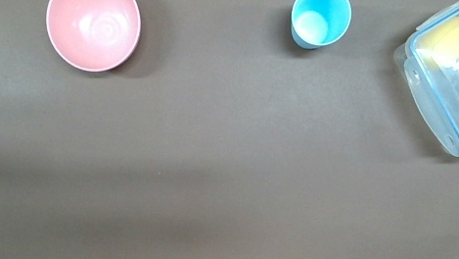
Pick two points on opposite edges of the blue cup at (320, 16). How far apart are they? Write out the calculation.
Actual size: about 8.2 cm
Edge pixels: (292, 16), (350, 16)
Size in the image = 350 - 292 = 58 px
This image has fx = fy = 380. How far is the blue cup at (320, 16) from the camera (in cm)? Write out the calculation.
Distance = focal length * actual size / size in the image = 380 * 8.2 / 58 = 53.7 cm
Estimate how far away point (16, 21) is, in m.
0.583
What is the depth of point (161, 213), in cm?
61.9
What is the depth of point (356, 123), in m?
0.583
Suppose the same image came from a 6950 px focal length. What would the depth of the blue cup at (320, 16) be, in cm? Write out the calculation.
Distance = focal length * actual size / size in the image = 6950 * 8.2 / 58 = 982.6 cm
